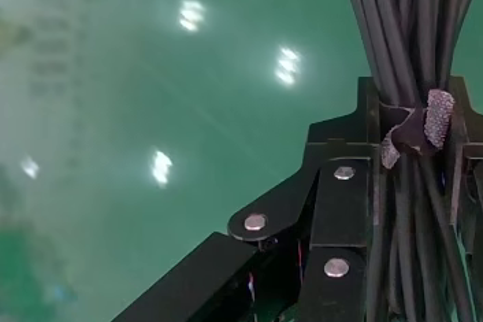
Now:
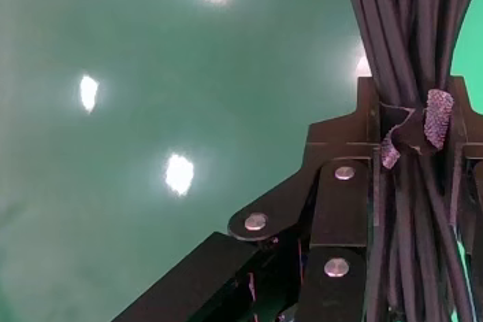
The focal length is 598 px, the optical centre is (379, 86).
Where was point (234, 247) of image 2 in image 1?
on the gripper
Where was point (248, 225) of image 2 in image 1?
on the gripper
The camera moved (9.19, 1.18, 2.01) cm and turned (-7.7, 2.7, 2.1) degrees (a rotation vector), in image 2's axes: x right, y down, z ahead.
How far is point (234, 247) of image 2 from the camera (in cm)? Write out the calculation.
Same point in image 1: it moves with the camera, so can't triangulate
Depth by eye: about 10.2 cm
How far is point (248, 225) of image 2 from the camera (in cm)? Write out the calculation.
Same point in image 1: it moves with the camera, so can't triangulate
Depth by eye: about 10.8 cm
